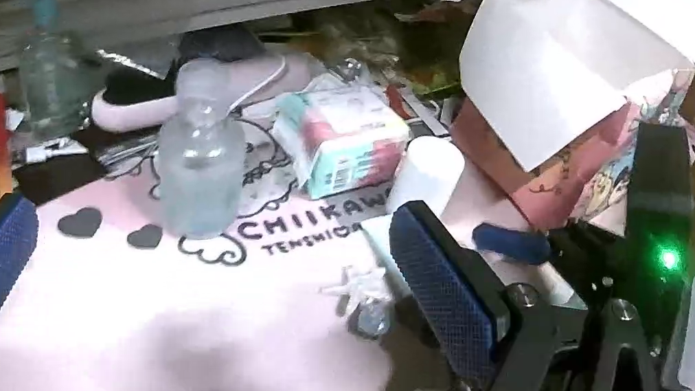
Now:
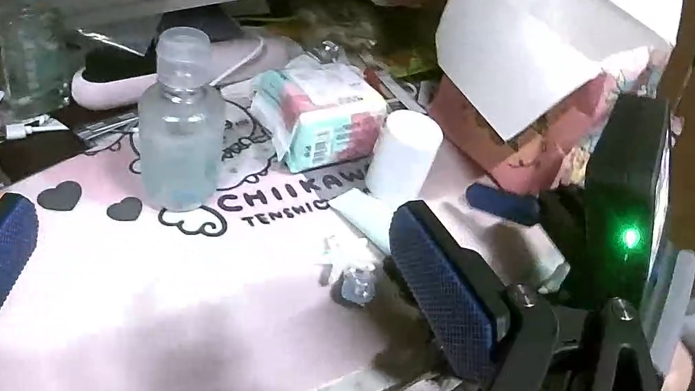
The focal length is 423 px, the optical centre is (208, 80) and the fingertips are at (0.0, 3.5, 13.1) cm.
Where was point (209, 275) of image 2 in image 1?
[226, 303]
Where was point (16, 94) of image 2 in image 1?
[36, 116]
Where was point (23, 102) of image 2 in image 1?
[43, 123]
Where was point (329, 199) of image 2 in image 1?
[349, 226]
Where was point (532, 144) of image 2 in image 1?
[554, 170]
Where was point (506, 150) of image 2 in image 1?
[527, 175]
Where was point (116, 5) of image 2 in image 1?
[136, 24]
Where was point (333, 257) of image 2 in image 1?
[351, 288]
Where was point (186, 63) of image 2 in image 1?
[206, 99]
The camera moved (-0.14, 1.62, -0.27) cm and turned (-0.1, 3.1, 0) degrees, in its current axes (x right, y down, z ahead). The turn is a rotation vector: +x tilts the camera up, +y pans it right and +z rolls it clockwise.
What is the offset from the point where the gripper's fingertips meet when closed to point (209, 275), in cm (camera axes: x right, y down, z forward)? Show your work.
Match in image 1: (226, 303)
Lens distortion: too large to triangulate
Estimated depth ≈ 20.8 cm
Right of the camera ≈ 0.0 cm
Down from the camera ≈ 10.4 cm
Offset = (right, down, depth) - fingertips = (0.0, 10.4, 20.8) - (0.0, 3.5, 13.1) = (0.0, 6.9, 7.7) cm
Would the fingertips close on that exact spot? no
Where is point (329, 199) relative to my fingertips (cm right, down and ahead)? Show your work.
Match in image 1: (349, 226)
Lens distortion: too large to triangulate
Estimated depth ≈ 26.0 cm
Right of the camera ≈ 7.9 cm
Down from the camera ≈ 7.8 cm
Offset = (right, down, depth) - fingertips = (7.9, 7.8, 26.0) - (0.0, 3.5, 13.1) = (7.9, 4.3, 12.9) cm
Would the fingertips close on that exact spot? no
